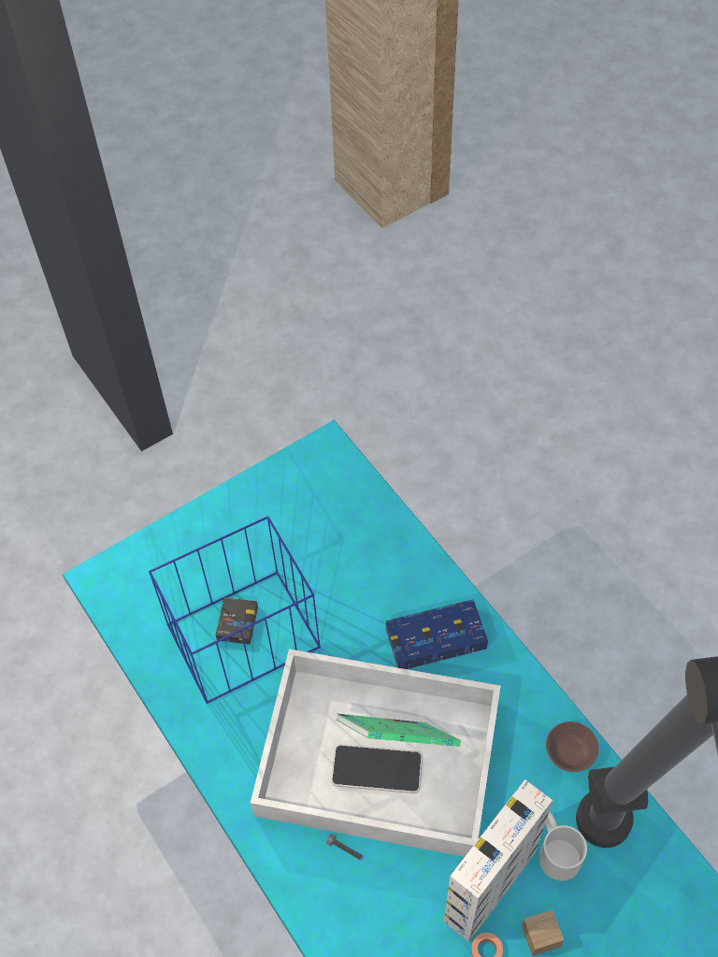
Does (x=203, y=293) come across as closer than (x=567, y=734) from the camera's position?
No

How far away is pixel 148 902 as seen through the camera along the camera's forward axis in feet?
9.162

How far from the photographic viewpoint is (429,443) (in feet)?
11.387

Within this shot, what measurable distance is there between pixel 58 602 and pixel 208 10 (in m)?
2.485

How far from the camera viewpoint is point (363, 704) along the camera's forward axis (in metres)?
2.312

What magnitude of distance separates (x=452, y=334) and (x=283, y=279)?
22.24 inches

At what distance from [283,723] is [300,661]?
120 millimetres

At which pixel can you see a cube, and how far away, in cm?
(542, 933), 203.2 cm

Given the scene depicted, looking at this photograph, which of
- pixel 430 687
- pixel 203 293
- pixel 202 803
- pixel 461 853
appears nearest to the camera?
pixel 461 853

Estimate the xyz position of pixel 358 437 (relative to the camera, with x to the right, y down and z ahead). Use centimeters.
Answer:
(-0.1, -11.6, 348.7)

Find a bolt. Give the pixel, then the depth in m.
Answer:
[343, 847], 2.156 m

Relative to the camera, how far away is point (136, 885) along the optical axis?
2.814 metres

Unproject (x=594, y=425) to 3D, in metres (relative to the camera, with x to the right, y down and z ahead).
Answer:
(0.671, -0.151, 3.491)

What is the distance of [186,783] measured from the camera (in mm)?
2943

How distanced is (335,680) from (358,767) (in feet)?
0.595

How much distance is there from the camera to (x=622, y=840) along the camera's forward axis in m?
2.142

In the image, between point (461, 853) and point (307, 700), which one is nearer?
point (461, 853)

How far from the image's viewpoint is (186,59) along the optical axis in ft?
14.499

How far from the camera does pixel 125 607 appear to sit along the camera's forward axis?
244.1 centimetres
